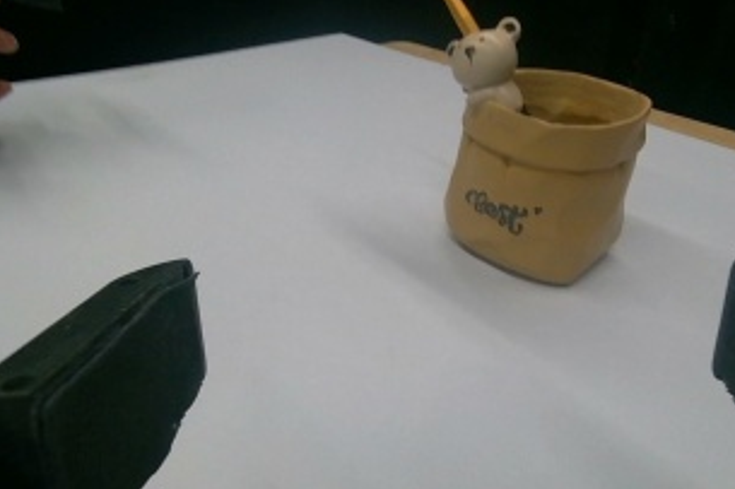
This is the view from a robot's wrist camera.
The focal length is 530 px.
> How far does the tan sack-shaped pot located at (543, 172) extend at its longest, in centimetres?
10.1
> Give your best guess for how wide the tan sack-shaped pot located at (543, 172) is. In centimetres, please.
7.1
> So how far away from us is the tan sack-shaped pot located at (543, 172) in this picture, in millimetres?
210
